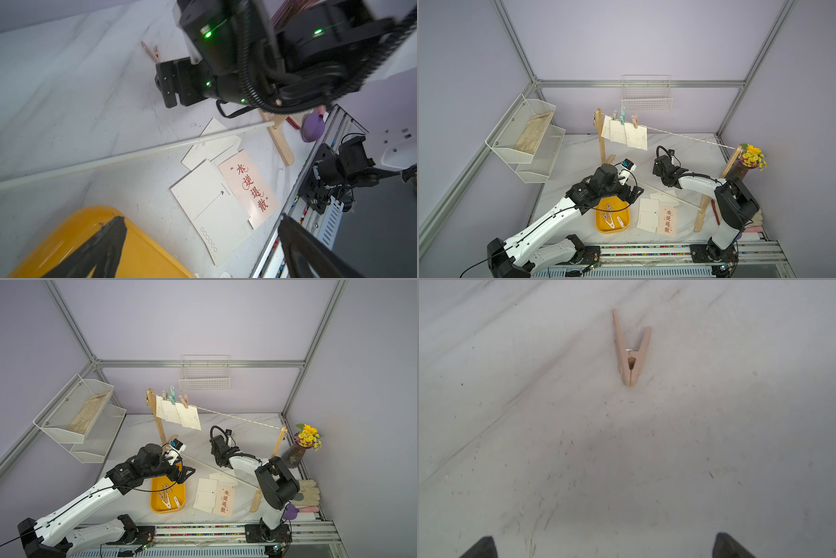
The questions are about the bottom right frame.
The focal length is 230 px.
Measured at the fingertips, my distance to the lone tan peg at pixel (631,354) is 15.3 cm.
